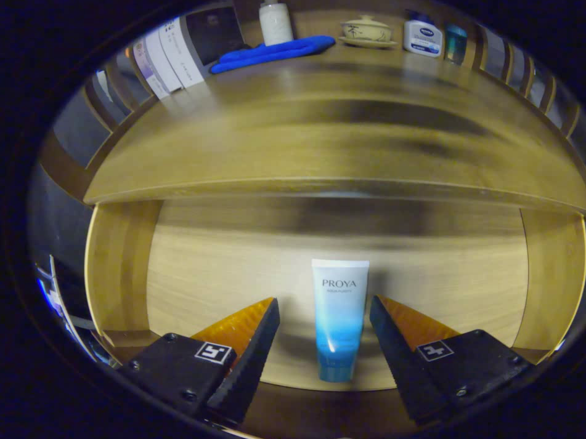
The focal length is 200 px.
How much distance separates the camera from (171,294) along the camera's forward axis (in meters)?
0.197

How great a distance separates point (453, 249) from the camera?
0.446ft

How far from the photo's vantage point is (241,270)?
0.185 m

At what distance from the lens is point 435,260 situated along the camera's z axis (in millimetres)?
138

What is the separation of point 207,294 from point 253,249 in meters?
0.080

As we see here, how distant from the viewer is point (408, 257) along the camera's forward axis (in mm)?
147

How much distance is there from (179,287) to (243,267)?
0.100 meters

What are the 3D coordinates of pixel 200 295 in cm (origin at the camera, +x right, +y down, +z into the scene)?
(-10.6, 9.4, 18.7)

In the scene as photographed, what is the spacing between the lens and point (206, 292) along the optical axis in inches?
7.34

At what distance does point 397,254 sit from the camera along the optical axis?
0.495 ft

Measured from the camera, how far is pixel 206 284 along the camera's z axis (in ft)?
0.622

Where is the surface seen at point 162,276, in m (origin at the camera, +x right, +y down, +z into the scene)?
(-0.179, 0.083, 0.211)

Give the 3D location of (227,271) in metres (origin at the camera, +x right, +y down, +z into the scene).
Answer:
(-0.069, 0.060, 0.188)

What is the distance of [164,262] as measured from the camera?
218 millimetres
